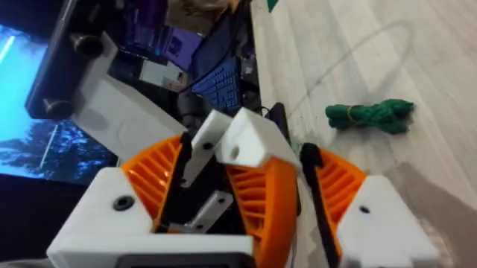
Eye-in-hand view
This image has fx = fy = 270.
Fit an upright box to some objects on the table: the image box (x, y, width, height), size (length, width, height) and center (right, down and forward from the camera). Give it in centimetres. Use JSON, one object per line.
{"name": "green rope bundle", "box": [325, 99, 89, 36], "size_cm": [8.7, 3.0, 2.8], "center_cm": [13.2, -1.9, 28.5]}

